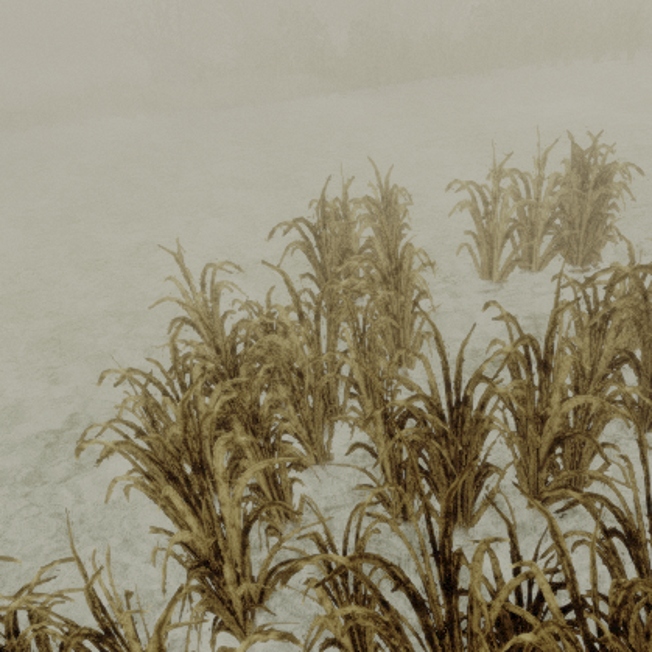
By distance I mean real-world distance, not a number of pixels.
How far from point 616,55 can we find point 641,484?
22440 millimetres

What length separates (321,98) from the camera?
2237 cm

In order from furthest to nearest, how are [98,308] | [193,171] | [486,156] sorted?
[193,171] → [486,156] → [98,308]

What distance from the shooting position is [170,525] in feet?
14.2

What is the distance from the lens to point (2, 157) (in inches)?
858

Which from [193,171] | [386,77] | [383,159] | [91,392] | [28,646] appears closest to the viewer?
[28,646]

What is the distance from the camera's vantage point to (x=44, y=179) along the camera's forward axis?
16760 mm

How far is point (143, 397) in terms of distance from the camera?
143 inches

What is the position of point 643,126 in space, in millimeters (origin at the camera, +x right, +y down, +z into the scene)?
(7820, -4916, 11995)

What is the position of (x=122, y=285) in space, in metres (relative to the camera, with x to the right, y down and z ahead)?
(-3.57, -0.72, 8.77)

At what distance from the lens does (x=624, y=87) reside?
15826 millimetres

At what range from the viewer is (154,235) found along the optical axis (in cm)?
1064

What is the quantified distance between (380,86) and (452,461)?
23.1 metres

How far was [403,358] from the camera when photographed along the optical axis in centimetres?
508

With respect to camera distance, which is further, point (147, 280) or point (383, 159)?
point (383, 159)

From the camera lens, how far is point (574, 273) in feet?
21.2

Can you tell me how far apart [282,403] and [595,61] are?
21885 mm

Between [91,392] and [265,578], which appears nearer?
[265,578]

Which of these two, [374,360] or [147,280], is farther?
[147,280]

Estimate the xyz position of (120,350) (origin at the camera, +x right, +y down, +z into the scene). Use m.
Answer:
(-2.83, 0.33, 6.92)

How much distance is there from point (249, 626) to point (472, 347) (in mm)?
3701

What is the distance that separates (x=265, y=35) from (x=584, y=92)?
22.8 metres

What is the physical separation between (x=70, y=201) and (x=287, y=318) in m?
12.6
